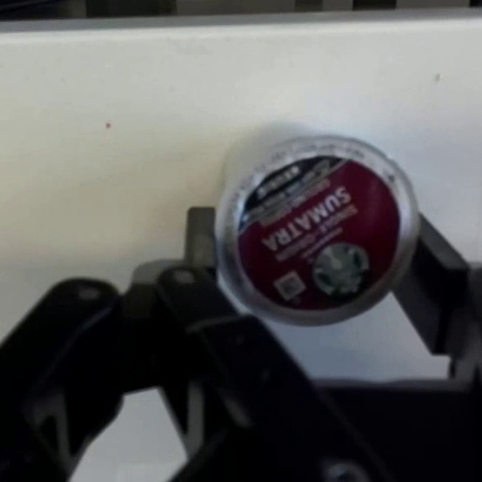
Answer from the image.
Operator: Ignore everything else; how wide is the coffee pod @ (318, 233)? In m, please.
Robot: 0.049 meters wide.
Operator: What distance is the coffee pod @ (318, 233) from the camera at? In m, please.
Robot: It's 0.151 meters away.
